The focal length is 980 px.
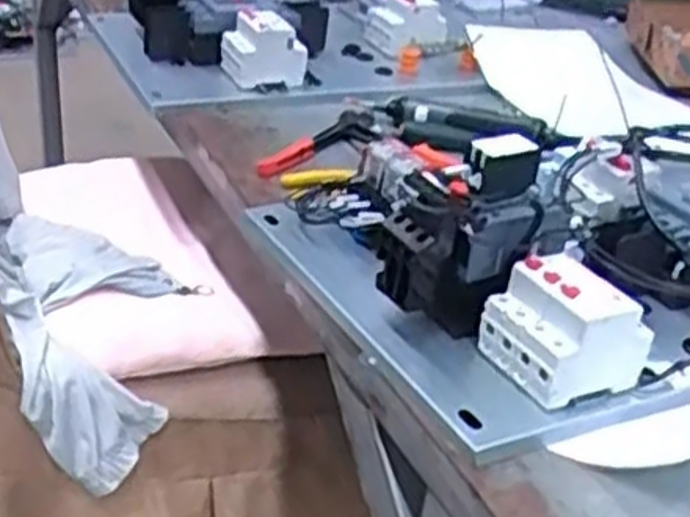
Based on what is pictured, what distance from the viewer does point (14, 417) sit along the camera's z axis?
2.767 feet

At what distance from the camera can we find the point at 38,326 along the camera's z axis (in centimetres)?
89.2

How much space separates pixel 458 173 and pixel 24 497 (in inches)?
20.36

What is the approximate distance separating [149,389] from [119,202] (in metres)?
0.411

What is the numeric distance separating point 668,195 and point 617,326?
0.204 metres

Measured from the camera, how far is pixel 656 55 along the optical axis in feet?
4.196

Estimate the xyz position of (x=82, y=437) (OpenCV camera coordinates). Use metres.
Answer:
(-0.231, 0.158, 0.845)

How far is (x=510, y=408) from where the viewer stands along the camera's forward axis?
2.120ft

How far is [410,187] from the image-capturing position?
2.156ft

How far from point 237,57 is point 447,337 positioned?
1.579 ft

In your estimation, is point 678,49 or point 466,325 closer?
point 466,325

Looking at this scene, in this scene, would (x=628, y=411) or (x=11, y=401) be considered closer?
(x=628, y=411)

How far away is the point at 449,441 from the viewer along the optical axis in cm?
62.2

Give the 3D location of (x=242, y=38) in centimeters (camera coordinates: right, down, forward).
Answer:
(-11.4, -24.4, 107.9)

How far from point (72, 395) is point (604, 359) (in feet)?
1.487

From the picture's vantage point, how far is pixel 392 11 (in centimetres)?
122.0

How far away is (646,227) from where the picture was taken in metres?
0.767

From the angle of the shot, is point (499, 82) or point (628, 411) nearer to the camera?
point (628, 411)

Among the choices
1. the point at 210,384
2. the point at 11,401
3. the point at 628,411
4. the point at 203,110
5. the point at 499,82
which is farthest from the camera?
the point at 499,82

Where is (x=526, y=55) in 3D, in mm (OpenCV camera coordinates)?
(216, -246, 1221)

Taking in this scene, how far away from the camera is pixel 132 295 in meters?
0.938

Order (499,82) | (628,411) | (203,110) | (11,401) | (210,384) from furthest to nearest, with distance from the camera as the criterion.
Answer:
1. (499,82)
2. (203,110)
3. (210,384)
4. (11,401)
5. (628,411)

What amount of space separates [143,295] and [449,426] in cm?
42.5
